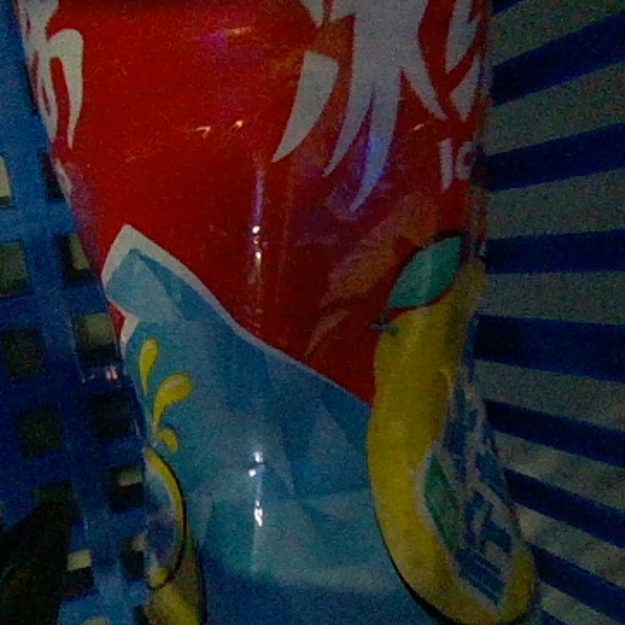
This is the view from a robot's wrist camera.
[request] Please say whether the drink seen at (265, 118) lies to the right of the robot's hand. (Y/N)
[reply] N
[request] How far above or below the gripper's pointing line is the drink seen at (265, 118) in the wrist camera image?
[reply] up 5.7 centimeters
